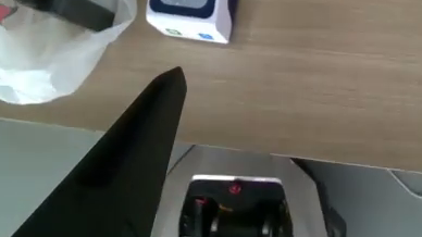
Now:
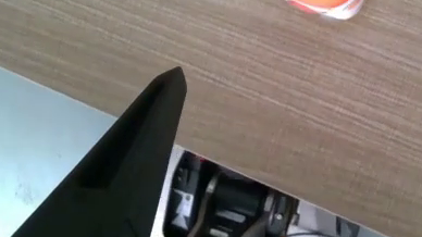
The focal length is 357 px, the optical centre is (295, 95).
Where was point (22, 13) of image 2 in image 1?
[294, 113]
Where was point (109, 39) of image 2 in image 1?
[366, 113]
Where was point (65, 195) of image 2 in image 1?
on the gripper
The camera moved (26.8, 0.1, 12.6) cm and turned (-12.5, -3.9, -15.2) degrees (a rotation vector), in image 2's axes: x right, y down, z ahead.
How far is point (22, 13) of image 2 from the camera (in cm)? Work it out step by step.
Same point in image 1: (294, 113)
Lens distortion: too large to triangulate
Depth by eye ~ 30.2 cm
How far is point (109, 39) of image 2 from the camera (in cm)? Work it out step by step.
Same point in image 1: (366, 113)
Lens distortion: small
Corrected for the turn = (366, 113) rotated by (12.5, 3.9, 15.2) degrees = (395, 57)
Parallax in x = 395 - 109 = 286 px
Pixels from centre = 395 - 295 = 100 px
Depth = (focal length * move right - pixels from centre * move ahead) / parallax = (357 * 26.8 - 100 * 12.6) / 286 = (9567.6 - 1260) / 286 = 8307.6 / 286 = 29.0 cm
